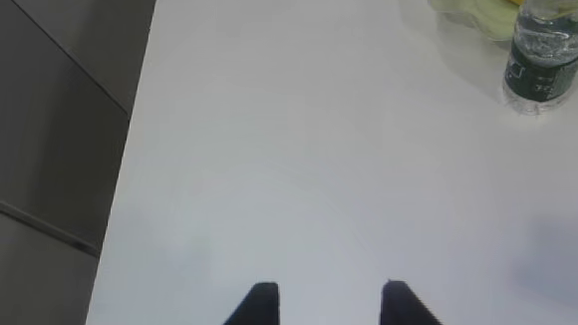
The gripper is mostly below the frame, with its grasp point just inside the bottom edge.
### Say the move that gets the fingers lined up with the bottle near 551,39.
18.1 cm right, 4.2 cm up

### The bottle near 551,39: how far in front of the fingers, along the direction the hand points?
Around 31.3 cm

